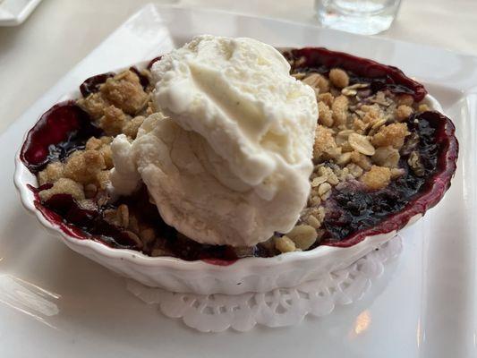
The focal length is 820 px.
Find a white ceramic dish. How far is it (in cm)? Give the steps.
Pixel: (208, 272)
Edge pixels: (21, 200), (412, 222)
Span in pixels = √((412 − 21)² + (222 − 200)²) = 392 px
Real span ≈ 13.7 cm
Distance from the camera = focal length × real span / span in pixels = 820 × 13.7 / 392 = 28.7 cm
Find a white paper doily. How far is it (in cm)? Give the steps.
Pixel: (272, 300)
Edge pixels: (138, 297), (398, 254)
Span in pixels = √((398 − 138)² + (297 − 254)²) = 264 px
Real span ≈ 9.8 cm
Distance from the camera = focal length × real span / span in pixels = 820 × 9.8 / 264 = 30.4 cm
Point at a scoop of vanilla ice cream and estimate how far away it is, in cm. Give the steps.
Pixel: (224, 143)
Edge pixels: (209, 243), (236, 39)
Span in pixels = √((236 − 209)² + (243 − 39)²) = 206 px
Real span ≈ 6.9 cm
Distance from the camera = focal length × real span / span in pixels = 820 × 6.9 / 206 = 27.5 cm
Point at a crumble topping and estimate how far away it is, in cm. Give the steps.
Pixel: (336, 150)
Edge pixels: (38, 174), (416, 140)
Span in pixels = √((416 − 38)² + (174 − 140)²) = 380 px
Real span ≈ 14.9 cm
Distance from the camera = focal length × real span / span in pixels = 820 × 14.9 / 380 = 32.2 cm
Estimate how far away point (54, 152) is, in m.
0.330
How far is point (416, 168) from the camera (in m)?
0.315
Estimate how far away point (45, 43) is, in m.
0.455
